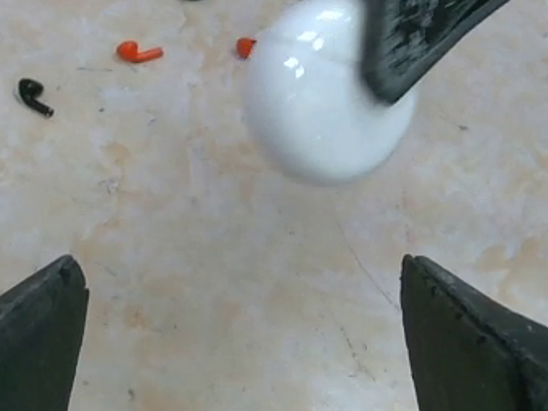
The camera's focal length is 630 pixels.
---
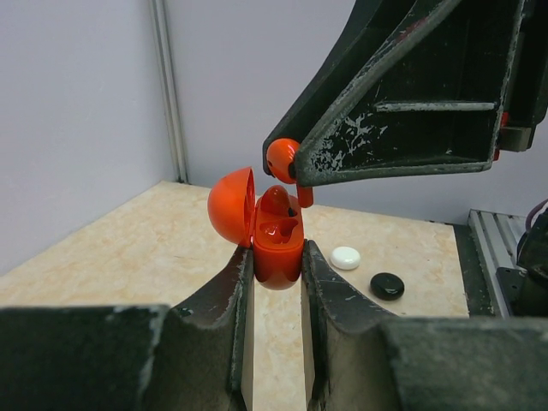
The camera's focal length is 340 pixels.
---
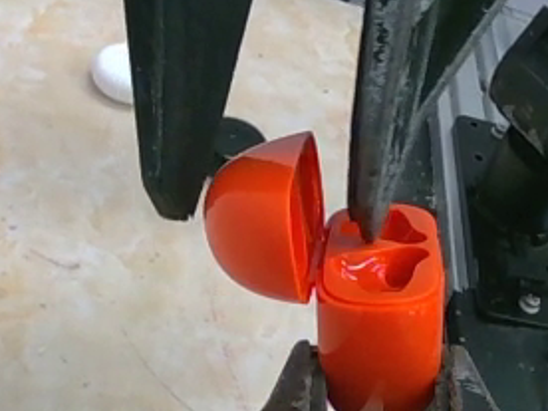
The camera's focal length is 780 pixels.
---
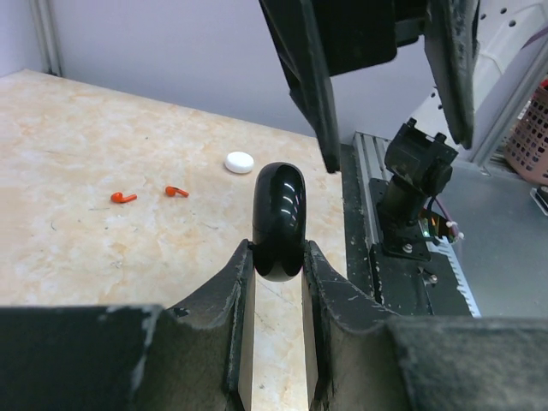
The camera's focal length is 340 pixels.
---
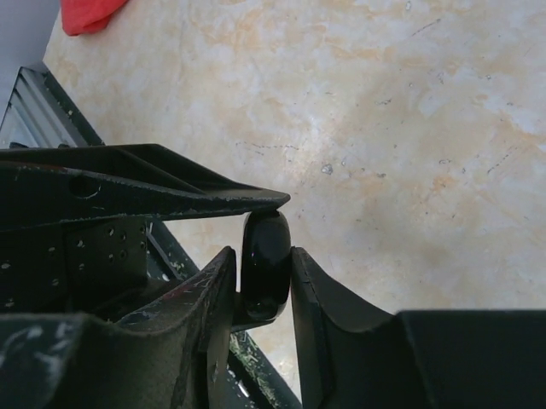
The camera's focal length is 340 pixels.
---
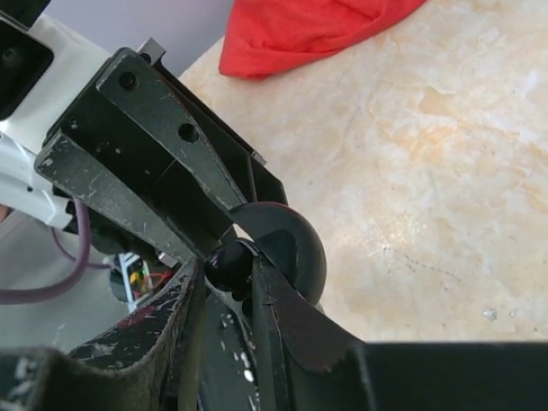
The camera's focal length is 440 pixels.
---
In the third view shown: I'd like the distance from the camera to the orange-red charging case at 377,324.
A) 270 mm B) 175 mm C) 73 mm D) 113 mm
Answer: D
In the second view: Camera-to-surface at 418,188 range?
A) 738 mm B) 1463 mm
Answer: A
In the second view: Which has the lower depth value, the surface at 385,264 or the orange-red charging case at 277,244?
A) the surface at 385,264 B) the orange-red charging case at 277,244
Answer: B
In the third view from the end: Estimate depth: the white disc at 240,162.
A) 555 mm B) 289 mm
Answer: A
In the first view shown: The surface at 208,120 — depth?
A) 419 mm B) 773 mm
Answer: A
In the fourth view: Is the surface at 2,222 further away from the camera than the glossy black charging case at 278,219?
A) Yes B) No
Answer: A
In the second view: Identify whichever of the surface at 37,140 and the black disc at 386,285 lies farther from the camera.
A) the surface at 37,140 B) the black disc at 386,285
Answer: A
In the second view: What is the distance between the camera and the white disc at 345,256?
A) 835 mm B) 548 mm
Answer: B
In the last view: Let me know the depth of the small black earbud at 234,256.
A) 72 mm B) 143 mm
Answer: B
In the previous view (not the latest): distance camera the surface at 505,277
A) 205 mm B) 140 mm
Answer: A
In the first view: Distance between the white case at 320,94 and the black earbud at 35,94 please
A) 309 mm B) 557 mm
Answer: A
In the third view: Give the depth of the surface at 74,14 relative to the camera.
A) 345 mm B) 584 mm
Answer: B
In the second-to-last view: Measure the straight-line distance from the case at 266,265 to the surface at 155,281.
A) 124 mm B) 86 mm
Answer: B
